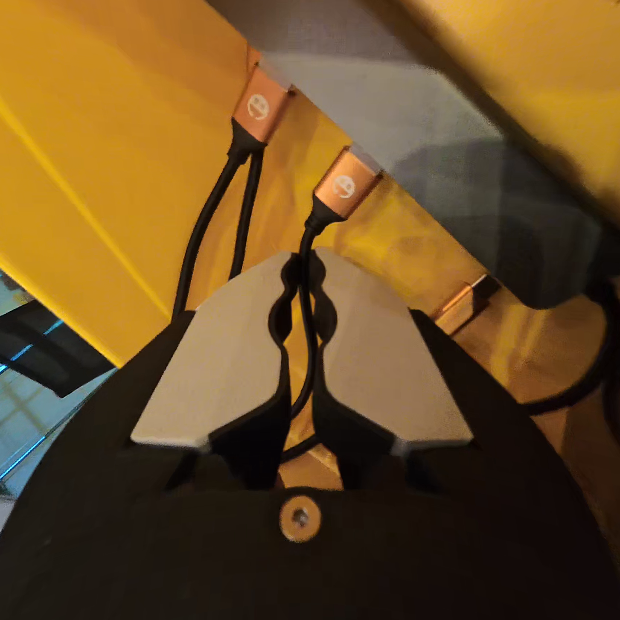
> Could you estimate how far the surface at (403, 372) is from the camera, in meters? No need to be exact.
0.08 m.
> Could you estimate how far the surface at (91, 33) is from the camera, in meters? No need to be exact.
0.08 m.
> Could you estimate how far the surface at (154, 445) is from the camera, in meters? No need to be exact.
0.06 m.
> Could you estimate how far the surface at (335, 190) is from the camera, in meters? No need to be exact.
0.10 m.
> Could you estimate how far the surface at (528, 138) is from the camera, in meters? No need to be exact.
0.08 m.
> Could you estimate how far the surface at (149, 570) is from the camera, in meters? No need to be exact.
0.05 m.
